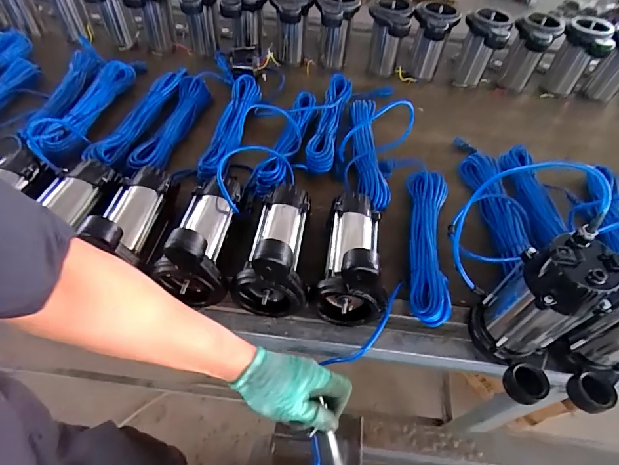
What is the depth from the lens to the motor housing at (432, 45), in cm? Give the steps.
Edge pixels: (438, 0), (431, 81)
Actual size parallel to the image plane ≈ 22.9 cm
Size in the image = √((438 − 431)² + (81 − 0)²) = 81 px
Focal length ≈ 370 px
Distance = focal length × actual size / size in the image = 370 × 22.9 / 81 = 104.6 cm
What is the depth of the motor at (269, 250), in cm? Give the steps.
Edge pixels: (280, 185), (273, 317)
Actual size parallel to the image plane ≈ 22.6 cm
Size in the image = √((280 − 273)² + (317 − 185)²) = 132 px
Distance = focal length × actual size / size in the image = 370 × 22.6 / 132 = 63.3 cm
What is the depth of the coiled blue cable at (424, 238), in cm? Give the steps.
Edge pixels: (426, 169), (430, 327)
Actual size parallel to the image plane ≈ 30.9 cm
Size in the image = √((430 − 426)² + (327 − 169)²) = 158 px
Distance = focal length × actual size / size in the image = 370 × 30.9 / 158 = 72.4 cm
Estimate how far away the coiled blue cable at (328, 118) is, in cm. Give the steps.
Edge pixels: (341, 73), (314, 174)
Actual size parallel to the image plane ≈ 25.3 cm
Size in the image = √((341 − 314)² + (174 − 73)²) = 105 px
Distance = focal length × actual size / size in the image = 370 × 25.3 / 105 = 89.2 cm
